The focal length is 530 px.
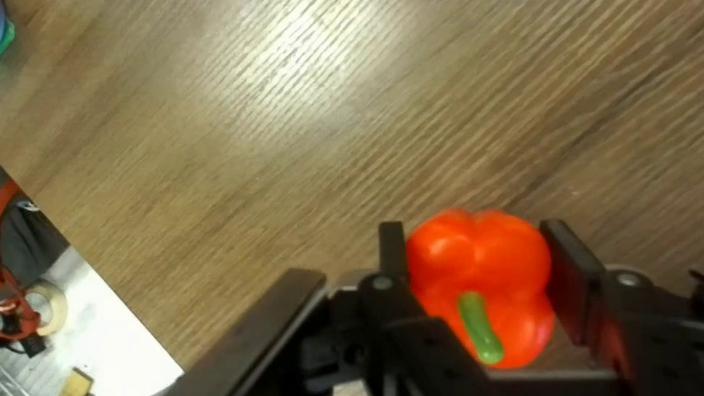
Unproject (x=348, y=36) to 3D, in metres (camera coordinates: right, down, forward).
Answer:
(-0.001, -0.069, 0.230)

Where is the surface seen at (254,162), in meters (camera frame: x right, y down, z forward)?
(-0.045, -0.016, 0.251)

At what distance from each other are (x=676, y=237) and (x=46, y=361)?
1291 mm

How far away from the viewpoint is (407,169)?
233mm

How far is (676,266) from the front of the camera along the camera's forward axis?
0.696ft

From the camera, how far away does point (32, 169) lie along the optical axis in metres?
0.282

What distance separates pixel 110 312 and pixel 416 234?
1118 millimetres

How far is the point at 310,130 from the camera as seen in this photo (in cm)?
24.1

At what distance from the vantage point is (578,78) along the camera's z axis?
209mm

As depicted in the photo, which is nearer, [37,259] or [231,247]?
[231,247]

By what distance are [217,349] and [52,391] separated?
51.73 inches

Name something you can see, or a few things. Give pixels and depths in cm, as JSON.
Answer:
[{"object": "red bell pepper", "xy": [478, 276], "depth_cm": 15.0}]

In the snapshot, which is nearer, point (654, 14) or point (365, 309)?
point (365, 309)

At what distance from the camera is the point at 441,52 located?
22.1 centimetres

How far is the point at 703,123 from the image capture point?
0.200 metres

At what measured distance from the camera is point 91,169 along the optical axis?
0.273 m

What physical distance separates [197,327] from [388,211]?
116 mm
